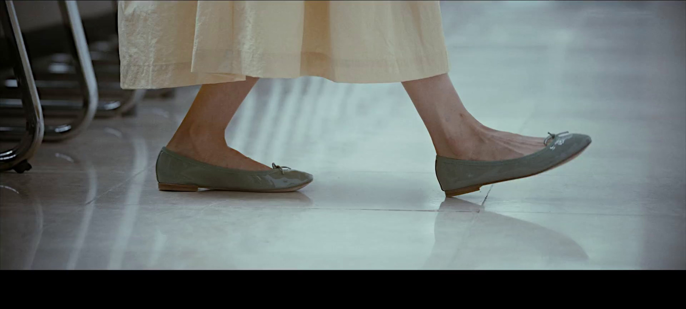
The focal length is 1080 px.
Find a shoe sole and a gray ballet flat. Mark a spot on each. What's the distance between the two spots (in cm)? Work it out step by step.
Shoe sole: pixel (195, 188), depth: about 171.0 cm
Gray ballet flat: pixel (223, 177), depth: about 169.3 cm
Offset across the image: about 4.9 cm
Depth offset = 171.0 - 169.3 = 1.7 cm
Distance = sqrt(offset across the image^2 + depth offset^2) = sqrt(4.9^2 + 1.7^2) = 5.2 cm
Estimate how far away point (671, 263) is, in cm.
136.6
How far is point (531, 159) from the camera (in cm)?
159.9
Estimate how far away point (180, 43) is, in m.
1.532
